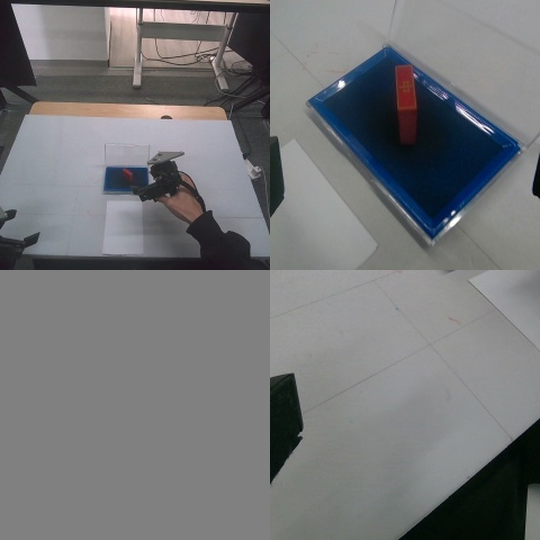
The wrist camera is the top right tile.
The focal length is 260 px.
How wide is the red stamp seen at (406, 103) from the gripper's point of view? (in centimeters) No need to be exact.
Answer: 1 cm.
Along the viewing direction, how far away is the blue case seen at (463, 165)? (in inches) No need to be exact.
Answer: 6 in.
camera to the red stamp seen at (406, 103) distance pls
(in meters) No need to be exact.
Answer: 0.14 m.
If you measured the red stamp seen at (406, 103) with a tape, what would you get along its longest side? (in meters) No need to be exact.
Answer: 0.05 m.
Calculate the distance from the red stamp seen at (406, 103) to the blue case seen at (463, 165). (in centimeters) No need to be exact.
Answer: 6 cm.
